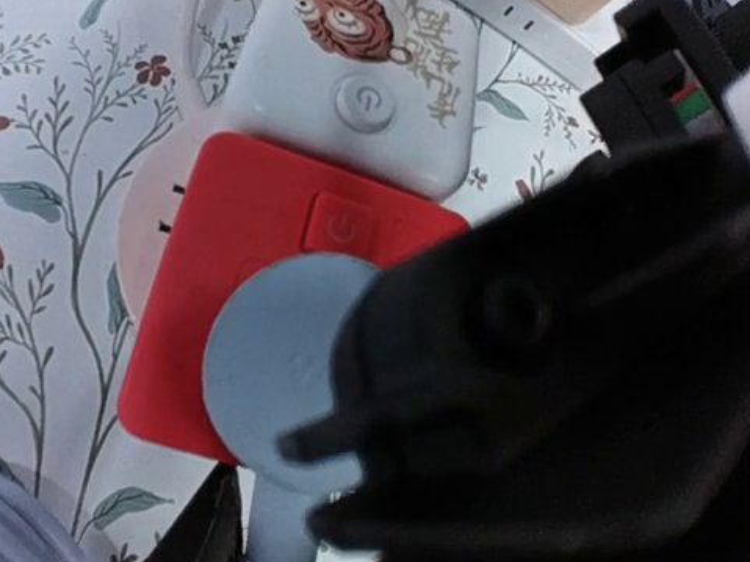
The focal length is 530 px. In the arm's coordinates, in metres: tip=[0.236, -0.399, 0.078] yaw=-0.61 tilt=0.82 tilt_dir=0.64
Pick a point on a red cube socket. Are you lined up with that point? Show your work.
Red cube socket: at (262, 204)
Going straight down, the gripper lands at: (333, 489)
Error right in the image ≈ -0.018 m
Error up in the image ≈ 0.052 m
Image right, in the arm's axes = (cos(yaw), sin(yaw)) = (cos(-0.61), sin(-0.61)) = (0.820, -0.573)
Image up, in the arm's axes = (-sin(yaw), cos(yaw)) = (0.573, 0.820)
Move = error right × image right + error up × image up = -0.018 × (0.820, -0.573) + 0.052 × (0.573, 0.820) = (0.015, 0.053) m
New position = tip + move = (0.236, -0.399) + (0.015, 0.053) = (0.251, -0.346) m
Distance to move = √(0.015² + 0.053²) = 0.055 m
Lined up (within 0.02 m)? 0.055 ≥ 0.02, so no
